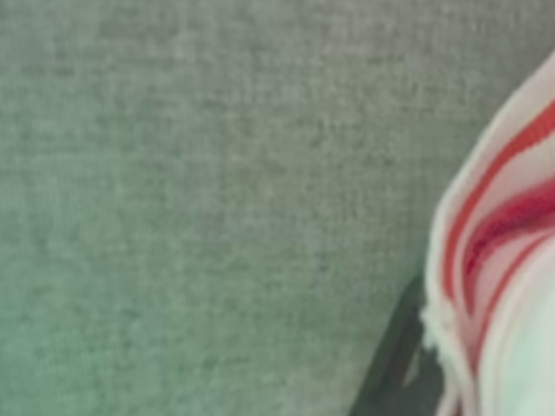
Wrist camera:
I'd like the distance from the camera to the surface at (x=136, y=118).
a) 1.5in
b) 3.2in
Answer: b) 3.2in
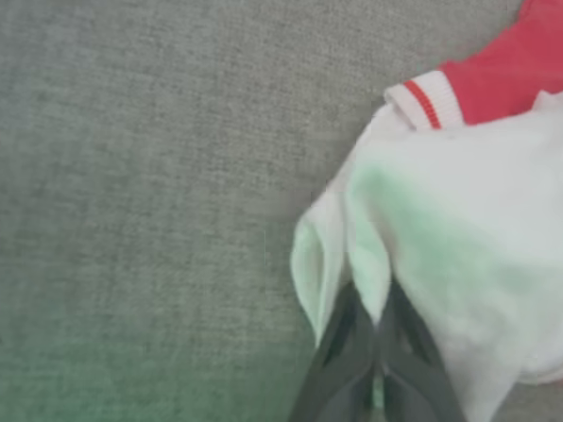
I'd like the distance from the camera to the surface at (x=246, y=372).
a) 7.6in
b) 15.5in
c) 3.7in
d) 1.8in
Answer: c) 3.7in
